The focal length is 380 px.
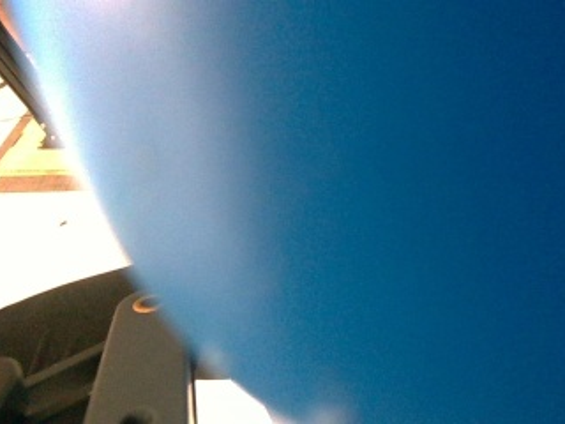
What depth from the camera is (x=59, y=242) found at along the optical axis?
120.0cm

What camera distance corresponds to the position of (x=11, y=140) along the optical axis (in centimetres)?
153.9

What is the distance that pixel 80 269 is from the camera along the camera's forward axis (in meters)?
1.127

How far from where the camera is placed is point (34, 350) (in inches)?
14.79

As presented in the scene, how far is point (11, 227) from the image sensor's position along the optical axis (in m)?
1.264

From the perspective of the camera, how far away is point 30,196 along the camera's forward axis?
134.1 cm

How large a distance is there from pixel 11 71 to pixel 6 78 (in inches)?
1.46

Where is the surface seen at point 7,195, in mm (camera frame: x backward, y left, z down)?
(-1358, 924, -56)

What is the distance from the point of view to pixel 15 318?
0.400m

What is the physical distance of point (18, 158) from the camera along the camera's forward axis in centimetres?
146.9

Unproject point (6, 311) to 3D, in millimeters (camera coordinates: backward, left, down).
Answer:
(-411, 281, 102)
